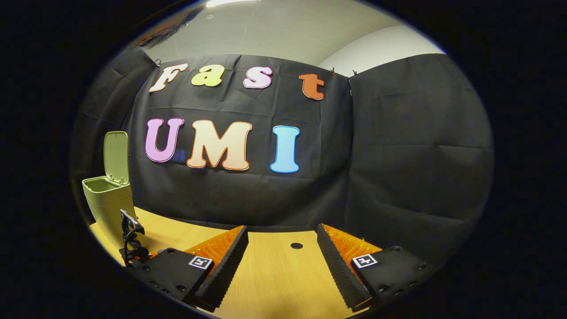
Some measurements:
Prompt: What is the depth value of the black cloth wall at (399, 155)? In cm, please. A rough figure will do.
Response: 60 centimeters

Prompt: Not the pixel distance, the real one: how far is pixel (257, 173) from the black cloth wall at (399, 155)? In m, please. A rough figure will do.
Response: 0.82 meters

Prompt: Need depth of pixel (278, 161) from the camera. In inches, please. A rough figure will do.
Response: 33 inches

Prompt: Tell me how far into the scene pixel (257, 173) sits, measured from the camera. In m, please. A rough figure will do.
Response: 0.81 meters

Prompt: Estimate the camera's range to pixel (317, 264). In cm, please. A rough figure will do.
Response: 42 centimeters

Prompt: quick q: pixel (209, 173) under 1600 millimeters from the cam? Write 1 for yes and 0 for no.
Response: 1

